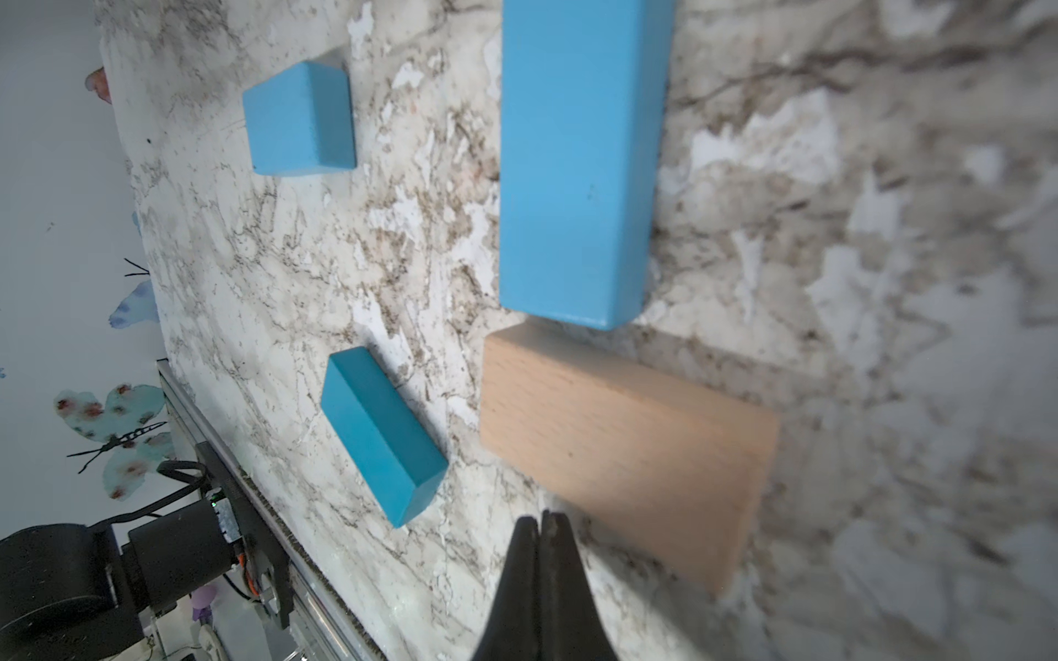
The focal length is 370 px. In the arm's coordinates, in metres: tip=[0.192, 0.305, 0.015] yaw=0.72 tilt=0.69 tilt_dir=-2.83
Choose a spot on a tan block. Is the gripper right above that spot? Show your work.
Tan block: at (624, 451)
Where the gripper would land: (557, 515)
Offset right in the picture ≈ 0.024 m
Offset up in the picture ≈ 0.033 m
Picture right, in the arm's axes = (cos(yaw), sin(yaw)) = (cos(0.72), sin(0.72)) = (0.752, 0.659)
Picture up, in the arm's axes = (-sin(yaw), cos(yaw)) = (-0.659, 0.752)
Move = offset right × picture right + offset up × picture up = 0.024 × (0.752, 0.659) + 0.033 × (-0.659, 0.752) = (-0.004, 0.041) m
Target = tip + move = (0.192, 0.305) + (-0.004, 0.041) = (0.188, 0.346) m
Length of the move = √((-0.004)² + 0.041²) = 0.041 m
Lined up (within 0.02 m)? 0.041 ≥ 0.02, so no
